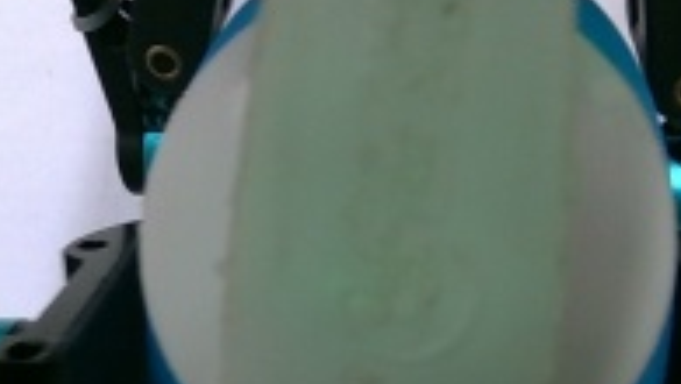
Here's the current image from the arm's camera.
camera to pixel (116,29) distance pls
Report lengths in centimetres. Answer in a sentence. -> From the viewpoint of this photo, pixel (116,29) is 11.1cm away.
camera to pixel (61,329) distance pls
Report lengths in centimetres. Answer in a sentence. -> From the viewpoint of this photo, pixel (61,329) is 7.7cm away.
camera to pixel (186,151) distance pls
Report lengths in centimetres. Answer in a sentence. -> From the viewpoint of this photo, pixel (186,151) is 7.6cm away.
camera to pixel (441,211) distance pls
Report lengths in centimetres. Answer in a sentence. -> From the viewpoint of this photo, pixel (441,211) is 6.4cm away.
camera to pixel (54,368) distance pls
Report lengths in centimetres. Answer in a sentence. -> From the viewpoint of this photo, pixel (54,368) is 7.2cm away.
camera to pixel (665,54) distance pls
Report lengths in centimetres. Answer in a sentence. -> From the viewpoint of this photo, pixel (665,54) is 9.9cm away.
